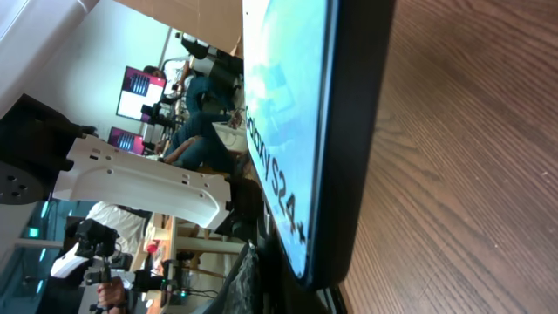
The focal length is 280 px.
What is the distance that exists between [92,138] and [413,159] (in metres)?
0.384

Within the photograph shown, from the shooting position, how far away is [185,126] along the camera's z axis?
2.287 m

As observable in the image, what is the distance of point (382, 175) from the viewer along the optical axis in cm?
38.1

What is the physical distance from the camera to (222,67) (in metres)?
3.492

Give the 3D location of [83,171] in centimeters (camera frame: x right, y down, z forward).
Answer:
(-20.7, 1.7, 30.1)

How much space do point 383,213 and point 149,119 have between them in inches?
97.62

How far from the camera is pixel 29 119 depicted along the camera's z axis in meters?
0.286

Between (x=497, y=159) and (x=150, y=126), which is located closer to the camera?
(x=497, y=159)

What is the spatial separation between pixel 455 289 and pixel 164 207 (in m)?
0.340

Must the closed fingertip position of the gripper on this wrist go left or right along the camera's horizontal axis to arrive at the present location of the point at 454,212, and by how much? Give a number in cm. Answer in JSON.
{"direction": "right", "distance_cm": 18.2}

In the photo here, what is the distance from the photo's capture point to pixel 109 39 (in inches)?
128.22

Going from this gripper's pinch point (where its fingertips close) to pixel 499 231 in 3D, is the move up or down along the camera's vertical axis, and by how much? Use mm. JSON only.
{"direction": "down", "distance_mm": 33}

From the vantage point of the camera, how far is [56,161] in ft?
0.944

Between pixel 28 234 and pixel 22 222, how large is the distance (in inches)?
6.34

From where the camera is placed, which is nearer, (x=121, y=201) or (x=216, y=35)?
(x=121, y=201)

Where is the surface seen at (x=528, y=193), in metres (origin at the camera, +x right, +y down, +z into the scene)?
(0.215, 0.032, 0.239)

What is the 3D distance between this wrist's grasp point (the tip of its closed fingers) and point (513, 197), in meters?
0.260

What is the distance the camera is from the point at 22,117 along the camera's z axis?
0.929 ft

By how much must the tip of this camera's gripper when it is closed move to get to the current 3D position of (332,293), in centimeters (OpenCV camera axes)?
(7.9, 15.9, 30.2)

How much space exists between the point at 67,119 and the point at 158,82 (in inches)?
94.10

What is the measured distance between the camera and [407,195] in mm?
340

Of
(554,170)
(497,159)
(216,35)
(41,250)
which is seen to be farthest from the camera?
(41,250)

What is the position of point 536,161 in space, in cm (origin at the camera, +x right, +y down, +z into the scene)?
(22.2, 0.5, 24.0)

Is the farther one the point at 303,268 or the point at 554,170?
the point at 554,170

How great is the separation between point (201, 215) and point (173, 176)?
6.9 cm

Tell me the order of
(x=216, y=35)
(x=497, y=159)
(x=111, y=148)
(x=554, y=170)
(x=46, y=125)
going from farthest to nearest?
(x=216, y=35)
(x=111, y=148)
(x=46, y=125)
(x=497, y=159)
(x=554, y=170)

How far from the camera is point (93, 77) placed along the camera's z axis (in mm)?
3320
